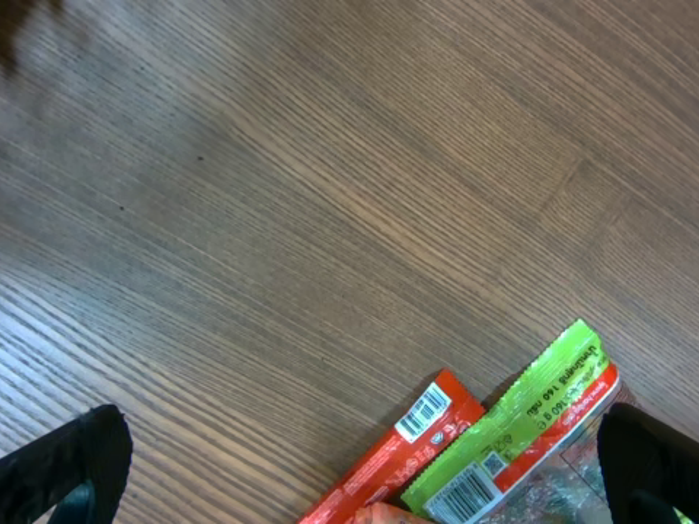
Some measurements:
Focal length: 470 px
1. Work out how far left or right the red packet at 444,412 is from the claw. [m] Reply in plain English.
Relative to the jaws, the side-to-side position of the red packet at 444,412 is 0.043 meters to the right.
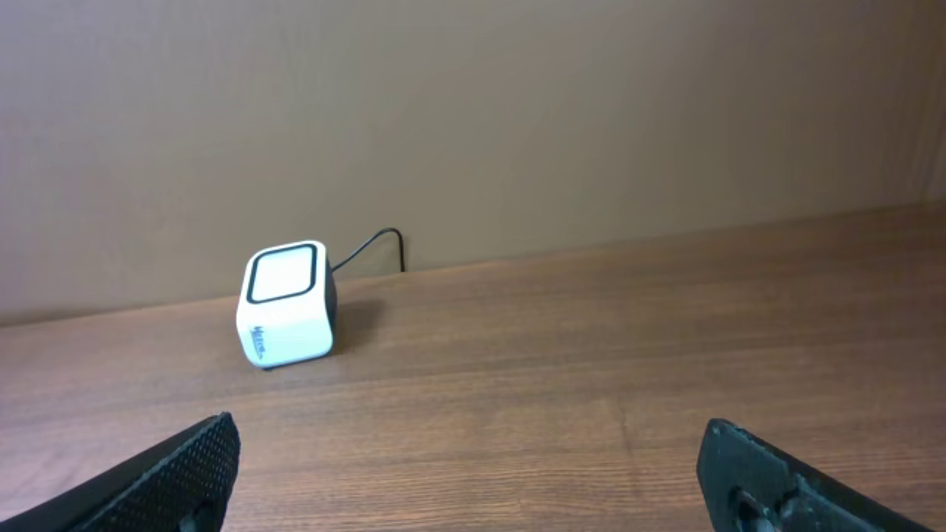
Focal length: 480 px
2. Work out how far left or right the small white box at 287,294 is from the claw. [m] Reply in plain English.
Relative to the jaws, the side-to-side position of the small white box at 287,294 is 0.187 meters to the left.
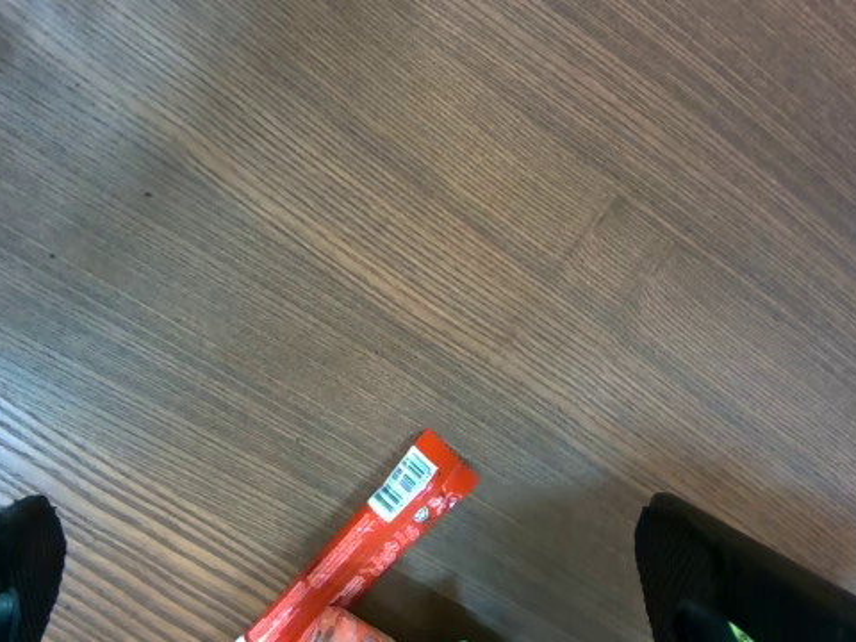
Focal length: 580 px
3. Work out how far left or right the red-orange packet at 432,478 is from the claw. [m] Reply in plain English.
Relative to the jaws, the side-to-side position of the red-orange packet at 432,478 is 0.035 meters to the right.
